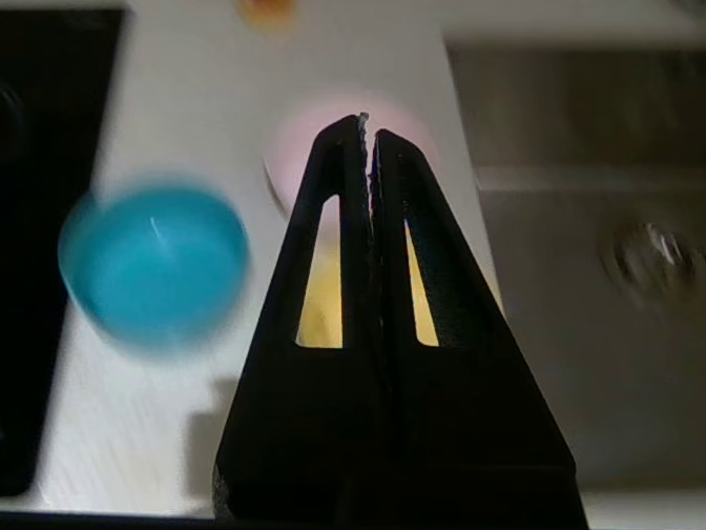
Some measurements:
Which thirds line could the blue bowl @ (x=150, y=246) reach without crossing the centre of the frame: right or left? Left
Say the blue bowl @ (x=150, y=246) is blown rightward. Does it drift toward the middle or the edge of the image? The middle
